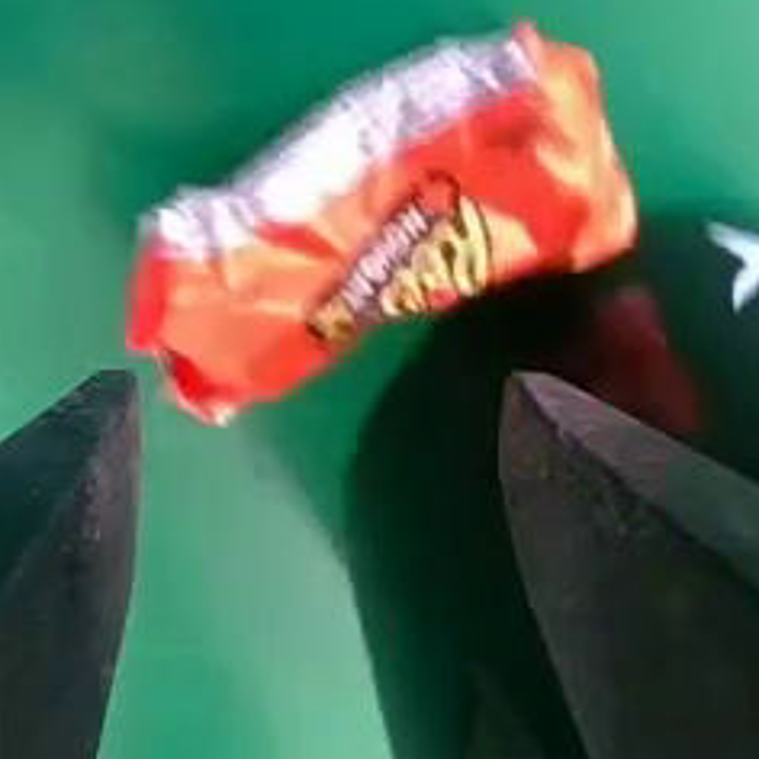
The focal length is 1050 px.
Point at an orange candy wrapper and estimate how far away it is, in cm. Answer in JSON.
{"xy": [442, 191], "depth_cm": 14.5}
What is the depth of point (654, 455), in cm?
8.4
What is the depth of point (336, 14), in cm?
14.9
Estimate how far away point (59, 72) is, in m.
0.14
